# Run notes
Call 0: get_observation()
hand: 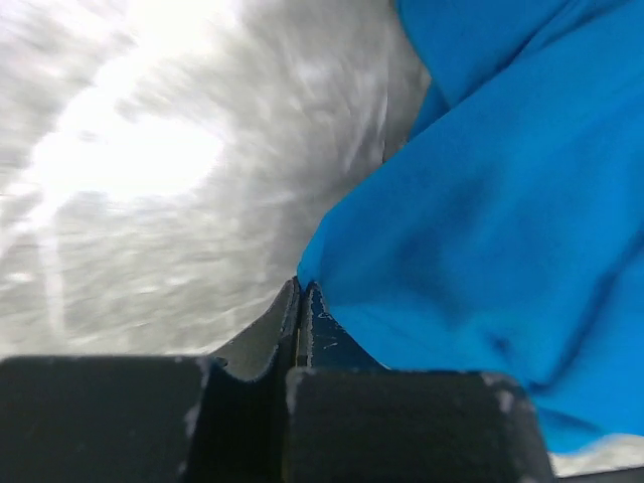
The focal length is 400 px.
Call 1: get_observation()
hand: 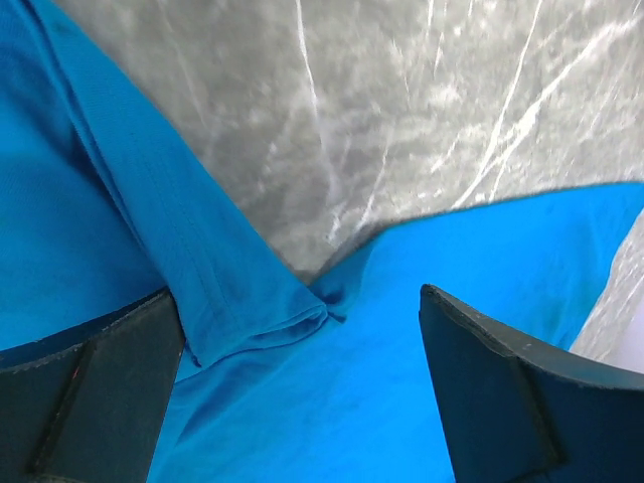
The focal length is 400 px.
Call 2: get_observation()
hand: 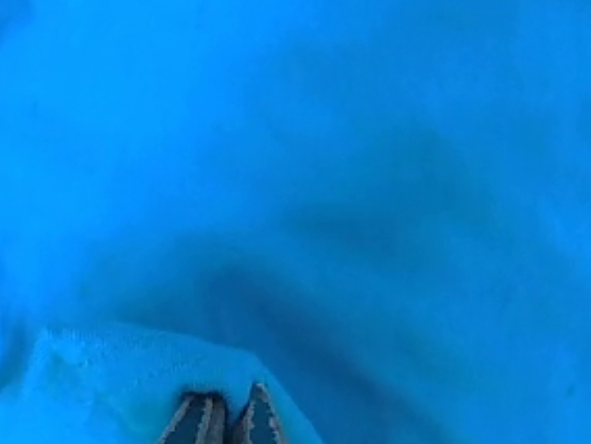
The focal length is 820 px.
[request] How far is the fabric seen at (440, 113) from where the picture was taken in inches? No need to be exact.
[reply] 9 inches.
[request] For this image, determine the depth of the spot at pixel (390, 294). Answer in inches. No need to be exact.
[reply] 9 inches.
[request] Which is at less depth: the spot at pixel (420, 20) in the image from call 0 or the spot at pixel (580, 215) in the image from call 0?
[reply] The spot at pixel (420, 20) in the image from call 0.
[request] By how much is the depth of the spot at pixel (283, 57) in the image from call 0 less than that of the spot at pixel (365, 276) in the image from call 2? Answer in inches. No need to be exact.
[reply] 4 inches.
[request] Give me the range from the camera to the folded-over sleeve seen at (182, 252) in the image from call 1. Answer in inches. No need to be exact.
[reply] 6 inches.
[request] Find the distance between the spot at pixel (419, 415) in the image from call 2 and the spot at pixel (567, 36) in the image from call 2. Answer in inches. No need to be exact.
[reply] 5 inches.
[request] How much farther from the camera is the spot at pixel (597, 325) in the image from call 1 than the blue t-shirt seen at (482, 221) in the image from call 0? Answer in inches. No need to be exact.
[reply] 13 inches.
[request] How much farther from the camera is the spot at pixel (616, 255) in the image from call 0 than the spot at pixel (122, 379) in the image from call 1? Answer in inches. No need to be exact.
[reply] 2 inches.
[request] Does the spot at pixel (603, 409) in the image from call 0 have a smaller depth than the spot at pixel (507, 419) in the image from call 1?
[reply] No.
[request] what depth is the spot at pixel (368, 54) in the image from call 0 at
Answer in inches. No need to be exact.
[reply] 5 inches.
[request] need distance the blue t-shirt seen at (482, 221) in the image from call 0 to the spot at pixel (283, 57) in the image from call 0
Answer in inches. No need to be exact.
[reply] 4 inches.
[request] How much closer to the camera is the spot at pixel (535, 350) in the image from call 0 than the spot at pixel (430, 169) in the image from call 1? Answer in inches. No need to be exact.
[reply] 2 inches.
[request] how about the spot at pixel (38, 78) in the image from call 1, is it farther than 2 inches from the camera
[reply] Yes.
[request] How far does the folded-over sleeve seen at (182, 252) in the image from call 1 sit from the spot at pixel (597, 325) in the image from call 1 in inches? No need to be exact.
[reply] 20 inches.
